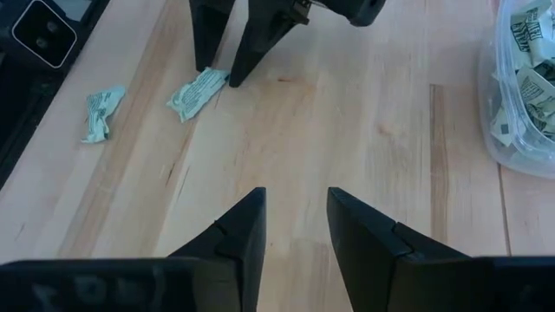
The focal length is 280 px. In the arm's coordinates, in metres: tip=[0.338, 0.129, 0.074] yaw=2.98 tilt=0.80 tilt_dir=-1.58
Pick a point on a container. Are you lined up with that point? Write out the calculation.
Container: at (526, 156)
Where the gripper would land if lowered vertically: (311, 235)
Offset right in the picture ≈ 0.126 m
Offset up in the picture ≈ 0.038 m
Picture right, in the arm's axes = (cos(yaw), sin(yaw)) = (cos(2.98), sin(2.98)) = (-0.987, 0.161)
Picture up, in the arm's axes = (-sin(yaw), cos(yaw)) = (-0.161, -0.987)
Move = offset right × picture right + offset up × picture up = 0.126 × (-0.987, 0.161) + 0.038 × (-0.161, -0.987) = (-0.130, -0.017) m
New position = tip + move = (0.338, 0.129) + (-0.130, -0.017) = (0.208, 0.112) m
Length of the move = √((-0.130)² + (-0.017)²) = 0.131 m
Lined up (within 0.02 m)? 0.131 ≥ 0.02, so no
